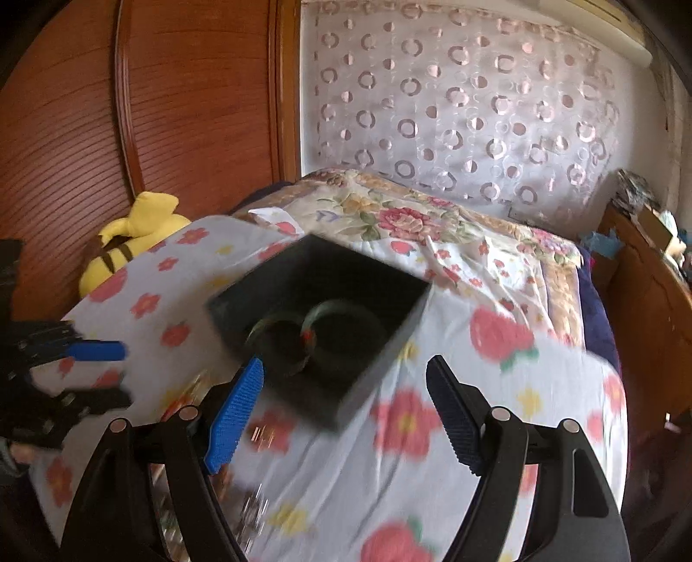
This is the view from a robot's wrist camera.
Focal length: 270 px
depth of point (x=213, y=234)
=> 37.2 cm
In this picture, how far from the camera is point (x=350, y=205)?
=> 104.0 cm
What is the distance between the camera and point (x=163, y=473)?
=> 12.4 cm
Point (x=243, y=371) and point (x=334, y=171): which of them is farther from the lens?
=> Point (x=334, y=171)
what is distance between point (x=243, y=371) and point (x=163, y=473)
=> 13.8 cm
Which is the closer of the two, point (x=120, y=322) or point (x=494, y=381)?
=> Point (x=494, y=381)
